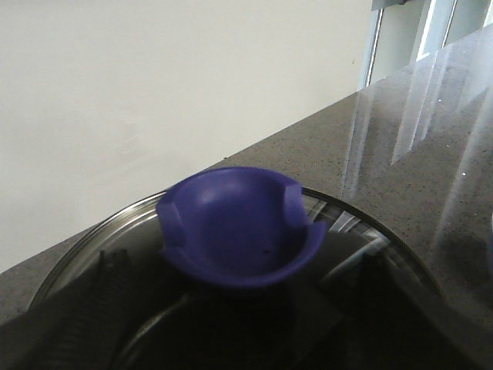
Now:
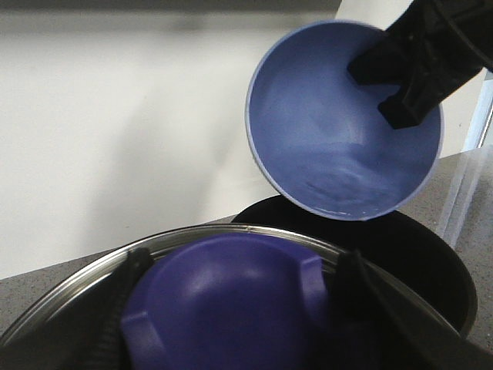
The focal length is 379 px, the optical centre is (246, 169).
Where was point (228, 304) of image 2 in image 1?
moved
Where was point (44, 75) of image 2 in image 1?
out of view
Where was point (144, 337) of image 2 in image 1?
on the gripper
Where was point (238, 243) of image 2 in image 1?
moved
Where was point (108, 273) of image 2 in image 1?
on the gripper
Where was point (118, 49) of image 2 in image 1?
out of view
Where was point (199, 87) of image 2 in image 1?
out of view
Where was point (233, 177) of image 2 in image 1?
[90, 170]
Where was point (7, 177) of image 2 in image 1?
out of view
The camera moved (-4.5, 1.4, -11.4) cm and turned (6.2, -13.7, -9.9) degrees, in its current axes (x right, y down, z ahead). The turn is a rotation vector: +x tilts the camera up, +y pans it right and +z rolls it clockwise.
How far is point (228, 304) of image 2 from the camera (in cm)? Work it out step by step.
In image 1: it moved, so can't triangulate
Depth ≈ 10.1 cm
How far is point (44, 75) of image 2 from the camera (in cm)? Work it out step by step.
In image 1: out of view, so can't triangulate
Depth ≈ 36.2 cm
